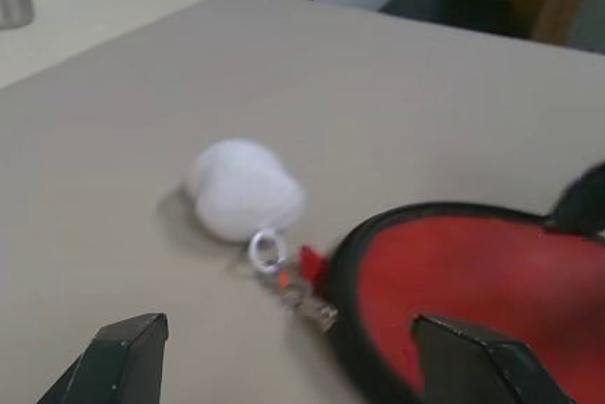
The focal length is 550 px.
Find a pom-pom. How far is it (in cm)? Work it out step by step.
Location: (243, 189)
Opposite edges: (202, 224), (281, 161)
Span in the image = √((281 - 202)² + (224 - 161)²) = 101 px
Actual span ≈ 5.4 cm
Depth = focal length × actual span / span in the image = 550 × 5.4 / 101 = 29.4 cm
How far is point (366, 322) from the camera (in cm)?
23.0
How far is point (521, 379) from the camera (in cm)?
7.1
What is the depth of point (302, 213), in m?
0.312
